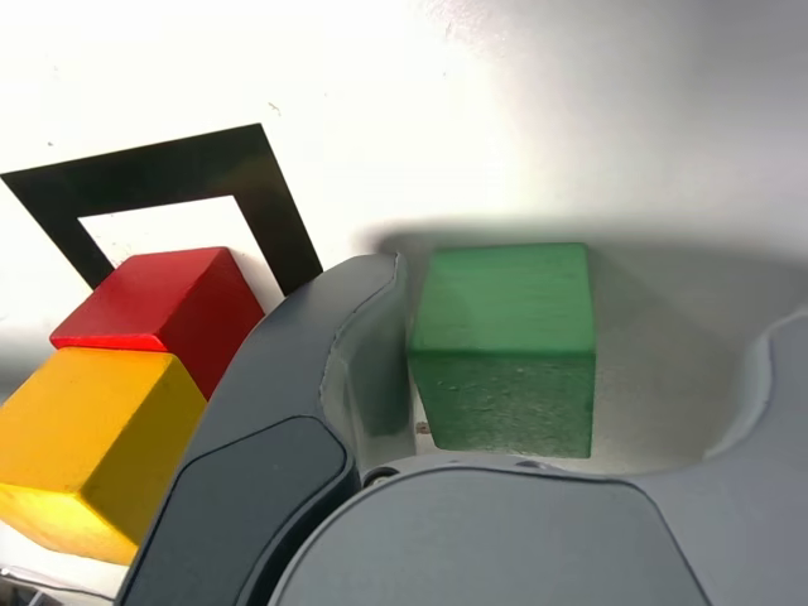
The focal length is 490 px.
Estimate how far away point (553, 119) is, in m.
0.107
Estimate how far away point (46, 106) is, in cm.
13.4
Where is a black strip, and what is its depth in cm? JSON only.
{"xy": [225, 163], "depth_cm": 13.4}
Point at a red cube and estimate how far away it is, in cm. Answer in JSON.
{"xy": [186, 303], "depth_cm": 13.6}
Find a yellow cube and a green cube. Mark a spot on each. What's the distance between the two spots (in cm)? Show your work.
Yellow cube: at (96, 429), depth ≈ 11.2 cm
Green cube: at (503, 335), depth ≈ 10.8 cm
Offset across the image ≈ 9.4 cm
Depth offset = 11.2 - 10.8 = 0.4 cm
Straight-line distance = sqrt(offset across the image^2 + depth offset^2) = sqrt(9.4^2 + 0.4^2) = 9.4 cm
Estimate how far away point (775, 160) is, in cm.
10.3
